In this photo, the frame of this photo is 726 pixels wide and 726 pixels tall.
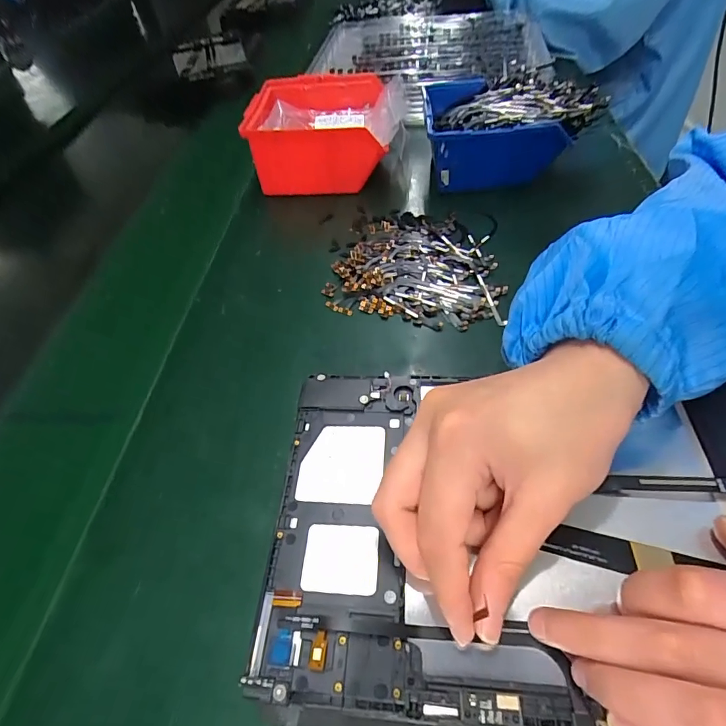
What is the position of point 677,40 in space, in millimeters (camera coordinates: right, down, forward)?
(418, -429, 574)

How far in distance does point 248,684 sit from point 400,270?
273 mm

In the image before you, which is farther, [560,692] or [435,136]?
[435,136]

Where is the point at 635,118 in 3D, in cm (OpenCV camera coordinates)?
(41.0, -36.7, 64.9)

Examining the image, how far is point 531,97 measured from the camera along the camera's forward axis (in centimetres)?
37.0

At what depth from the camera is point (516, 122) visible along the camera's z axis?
1.172 ft

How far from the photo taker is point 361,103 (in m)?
0.45

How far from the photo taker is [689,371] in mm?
181

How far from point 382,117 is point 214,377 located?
0.29 m

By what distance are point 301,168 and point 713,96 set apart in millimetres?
742

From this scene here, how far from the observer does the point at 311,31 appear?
0.66 meters

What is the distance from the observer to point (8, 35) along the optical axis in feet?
2.71

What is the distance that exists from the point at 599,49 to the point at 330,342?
1.801ft

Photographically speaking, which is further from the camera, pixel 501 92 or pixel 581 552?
pixel 501 92

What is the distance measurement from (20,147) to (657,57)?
1172mm

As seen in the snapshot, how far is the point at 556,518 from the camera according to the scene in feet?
0.53

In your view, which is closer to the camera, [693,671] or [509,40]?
[693,671]

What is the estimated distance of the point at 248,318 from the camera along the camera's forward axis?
0.33m

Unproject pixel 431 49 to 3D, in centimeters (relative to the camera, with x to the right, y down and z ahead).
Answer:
(7.8, -35.8, 49.3)

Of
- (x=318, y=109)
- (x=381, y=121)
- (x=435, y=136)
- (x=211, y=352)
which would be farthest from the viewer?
(x=318, y=109)

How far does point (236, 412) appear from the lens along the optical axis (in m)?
0.28

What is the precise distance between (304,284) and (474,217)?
165 millimetres

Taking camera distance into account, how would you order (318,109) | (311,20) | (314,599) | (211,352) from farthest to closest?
(311,20), (318,109), (211,352), (314,599)
